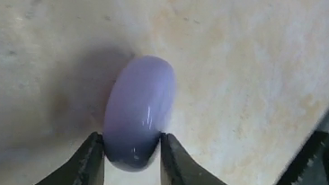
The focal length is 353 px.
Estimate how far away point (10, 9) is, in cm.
12.1
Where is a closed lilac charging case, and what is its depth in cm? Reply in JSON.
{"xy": [138, 112], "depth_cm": 13.1}
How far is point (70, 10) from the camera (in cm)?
13.7
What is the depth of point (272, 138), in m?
0.288
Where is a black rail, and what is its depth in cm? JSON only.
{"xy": [297, 169], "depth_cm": 35.3}
